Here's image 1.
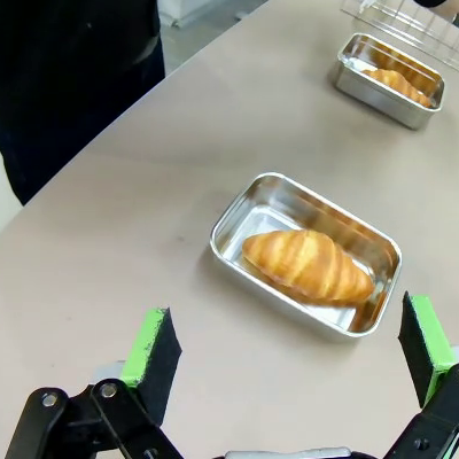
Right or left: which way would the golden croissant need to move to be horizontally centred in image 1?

left

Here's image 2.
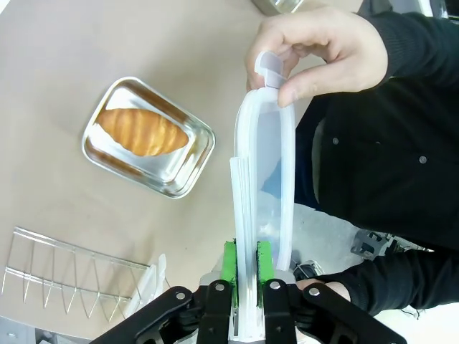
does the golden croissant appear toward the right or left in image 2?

left

